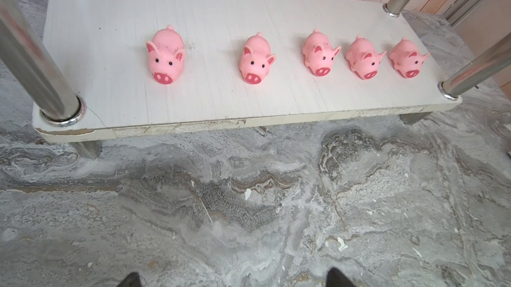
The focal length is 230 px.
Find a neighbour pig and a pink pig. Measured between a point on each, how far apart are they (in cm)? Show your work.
Neighbour pig: pixel (406, 57), depth ≈ 28.8 cm
Pink pig: pixel (166, 44), depth ≈ 19.8 cm
Gap in the image plane ≈ 27.7 cm
Depth gap = 28.8 - 19.8 = 9.0 cm
Distance = √(gap in the image plane² + depth gap²) = √(27.7² + 9.0²) = 29.1 cm
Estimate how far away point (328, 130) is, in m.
0.319
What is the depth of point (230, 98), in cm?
22.1
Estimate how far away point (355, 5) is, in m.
0.352
